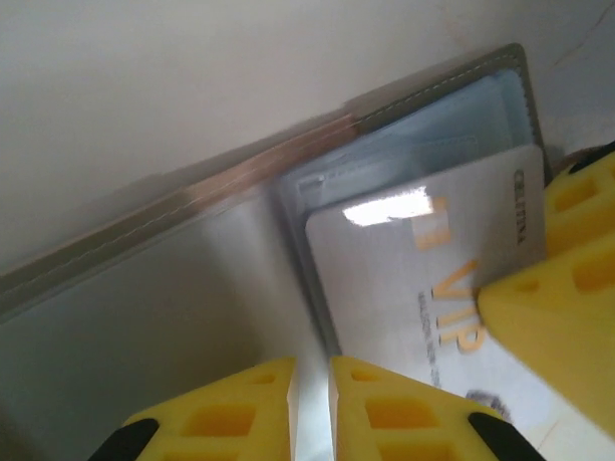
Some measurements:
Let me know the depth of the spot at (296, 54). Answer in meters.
around 0.090 meters

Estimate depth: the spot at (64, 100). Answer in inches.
around 3.0 inches

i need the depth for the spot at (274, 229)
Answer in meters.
around 0.096 meters

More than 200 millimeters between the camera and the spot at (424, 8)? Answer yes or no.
no

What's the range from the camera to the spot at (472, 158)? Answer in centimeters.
around 11.0 centimeters

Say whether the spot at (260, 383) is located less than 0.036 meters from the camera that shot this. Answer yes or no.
no

